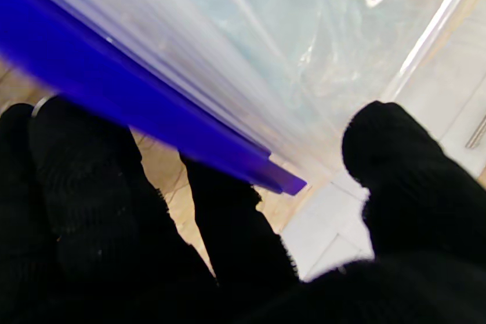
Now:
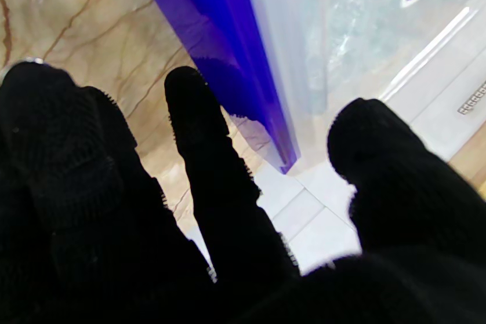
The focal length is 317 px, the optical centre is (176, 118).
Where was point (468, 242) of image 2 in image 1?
on the gripper
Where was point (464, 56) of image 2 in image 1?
[460, 96]
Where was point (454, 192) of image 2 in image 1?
on the gripper
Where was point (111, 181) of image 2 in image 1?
on the gripper
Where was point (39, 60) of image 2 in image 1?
hidden
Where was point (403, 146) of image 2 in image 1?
on the gripper
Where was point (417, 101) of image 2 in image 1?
hidden
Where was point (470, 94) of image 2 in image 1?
[474, 130]
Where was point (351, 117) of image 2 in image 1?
on the gripper
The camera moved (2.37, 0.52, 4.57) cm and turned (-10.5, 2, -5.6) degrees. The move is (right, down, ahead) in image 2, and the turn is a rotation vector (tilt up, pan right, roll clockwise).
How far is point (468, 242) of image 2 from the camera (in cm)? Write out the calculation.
Same point in image 1: it moves with the camera, so can't triangulate
Estimated depth: about 5.7 cm
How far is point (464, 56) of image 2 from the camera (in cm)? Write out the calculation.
Same point in image 1: (460, 96)
Lens distortion: too large to triangulate
Estimated depth: about 36.1 cm
